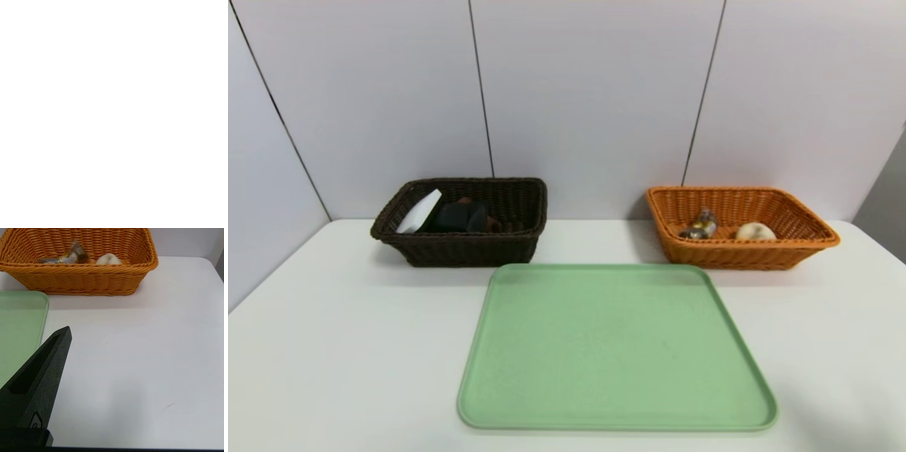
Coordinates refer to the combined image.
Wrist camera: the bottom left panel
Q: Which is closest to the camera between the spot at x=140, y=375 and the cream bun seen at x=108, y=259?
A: spot at x=140, y=375
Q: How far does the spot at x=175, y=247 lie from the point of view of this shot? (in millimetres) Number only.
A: 526
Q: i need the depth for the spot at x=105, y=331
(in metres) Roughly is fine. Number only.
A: 0.38
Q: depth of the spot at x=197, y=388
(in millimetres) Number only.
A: 307
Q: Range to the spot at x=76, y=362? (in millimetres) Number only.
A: 337
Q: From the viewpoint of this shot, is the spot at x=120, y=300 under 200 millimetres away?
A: no
